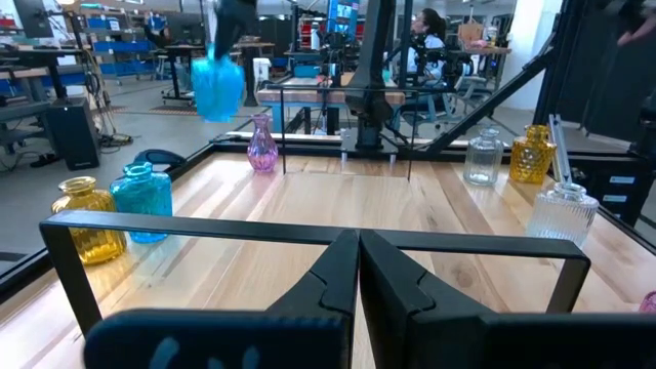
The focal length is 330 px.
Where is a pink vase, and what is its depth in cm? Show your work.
Pixel: (262, 149)
Edge pixels: (262, 114), (262, 172)
Apparent span = 172 − 114 = 58 px
Actual span ≈ 11.5 cm
Distance = focal length × actual span ÷ apparent span = 330 × 11.5 ÷ 58 = 65.4 cm
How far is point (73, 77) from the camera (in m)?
4.08
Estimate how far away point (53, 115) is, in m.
2.88
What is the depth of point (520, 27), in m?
4.57
